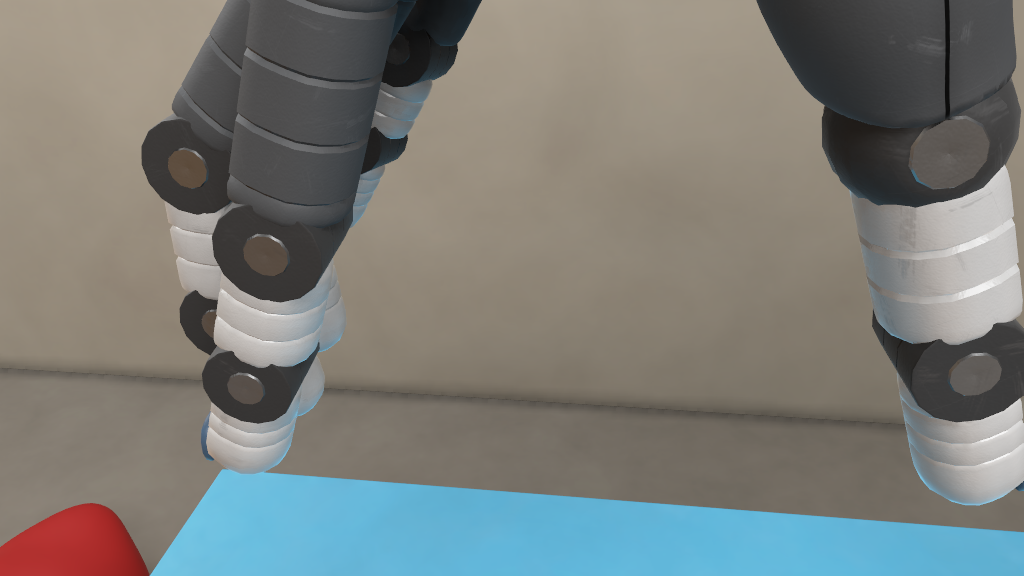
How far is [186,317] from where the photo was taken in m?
0.22

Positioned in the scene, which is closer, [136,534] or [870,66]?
[870,66]

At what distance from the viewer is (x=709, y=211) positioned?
1664 millimetres

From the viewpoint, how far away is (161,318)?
6.509ft

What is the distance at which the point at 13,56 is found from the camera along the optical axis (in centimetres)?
173.8

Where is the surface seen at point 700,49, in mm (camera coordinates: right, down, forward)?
(322, -407, 1528)

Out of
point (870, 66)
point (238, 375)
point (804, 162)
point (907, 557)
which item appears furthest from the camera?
point (804, 162)

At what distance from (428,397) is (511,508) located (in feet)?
4.51

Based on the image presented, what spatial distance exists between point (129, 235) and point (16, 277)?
1.062ft

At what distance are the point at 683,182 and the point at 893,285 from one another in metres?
1.51

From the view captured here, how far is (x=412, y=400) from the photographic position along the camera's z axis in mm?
1952

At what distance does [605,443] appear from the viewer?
1.80 m

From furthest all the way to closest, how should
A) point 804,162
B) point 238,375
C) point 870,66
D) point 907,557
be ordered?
point 804,162, point 907,557, point 238,375, point 870,66

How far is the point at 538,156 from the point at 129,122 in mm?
815

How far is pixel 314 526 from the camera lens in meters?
0.59

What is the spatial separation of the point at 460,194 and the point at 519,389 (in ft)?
1.50

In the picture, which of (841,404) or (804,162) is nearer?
(804,162)

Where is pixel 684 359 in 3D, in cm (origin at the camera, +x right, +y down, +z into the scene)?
(35.1, 14.6, 182.2)

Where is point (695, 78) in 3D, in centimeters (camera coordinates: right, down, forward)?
(31.8, -36.4, 155.3)

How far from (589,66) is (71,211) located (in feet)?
3.72

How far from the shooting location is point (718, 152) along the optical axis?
1.61 m

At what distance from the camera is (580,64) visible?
5.160 ft

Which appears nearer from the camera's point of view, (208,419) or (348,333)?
(208,419)
